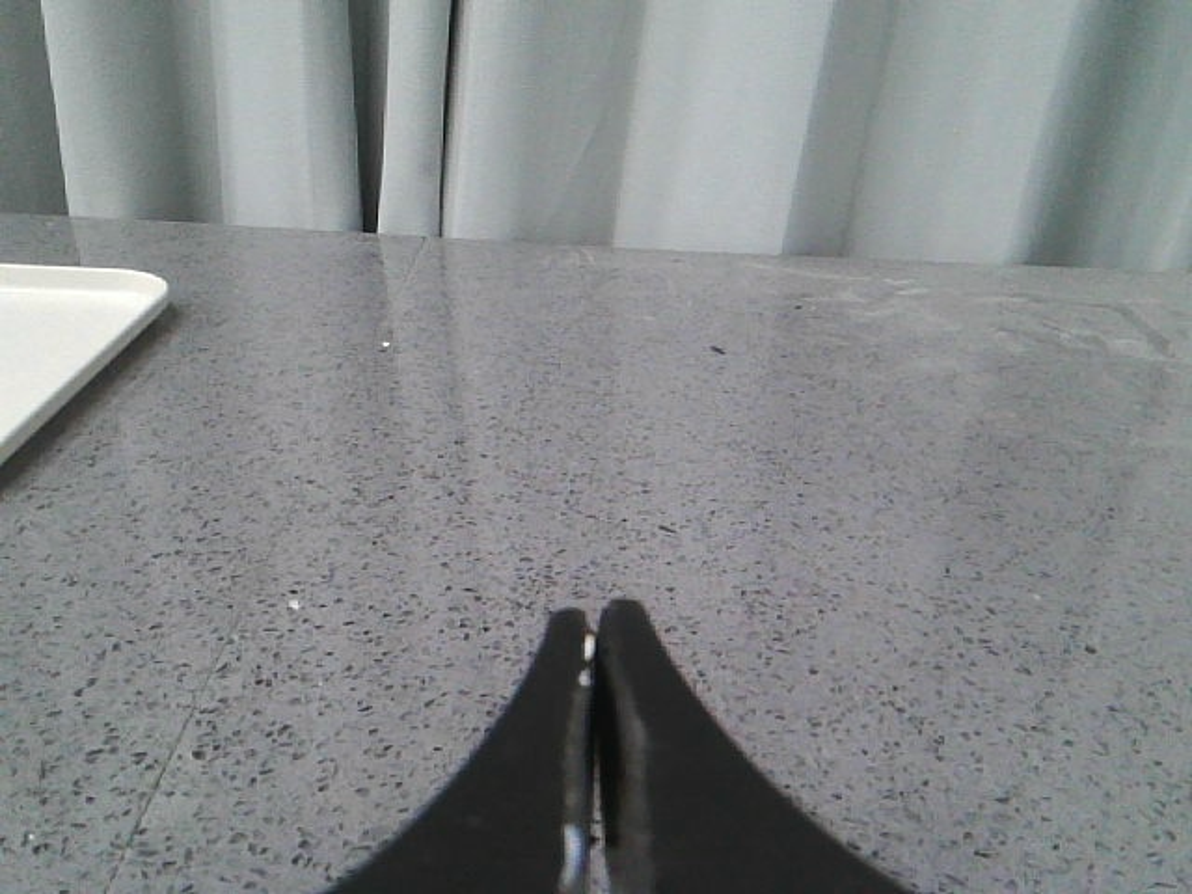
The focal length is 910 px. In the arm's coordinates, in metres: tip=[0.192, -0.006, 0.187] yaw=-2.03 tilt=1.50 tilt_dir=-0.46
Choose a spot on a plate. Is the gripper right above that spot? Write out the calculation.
Plate: at (67, 325)
Going straight down, the gripper lands: below the picture
Offset right in the picture ≈ -0.241 m
Offset up in the picture ≈ 0.305 m
Picture right, in the arm's axes = (cos(yaw), sin(yaw)) = (cos(-2.03), sin(-2.03)) = (-0.443, -0.896)
Picture up, in the arm's axes = (-sin(yaw), cos(yaw)) = (0.896, -0.443)
Move = offset right · picture right + offset up · picture up = -0.241 · (-0.443, -0.896) + 0.305 · (0.896, -0.443) = (0.380, 0.081) m
Goal = tip + move = (0.192, -0.006) + (0.380, 0.081) = (0.572, 0.075) m
Length of the move = √(0.380² + 0.081²) = 0.389 m
Lined up (within 0.02 m)? 0.389 ≥ 0.02, so no
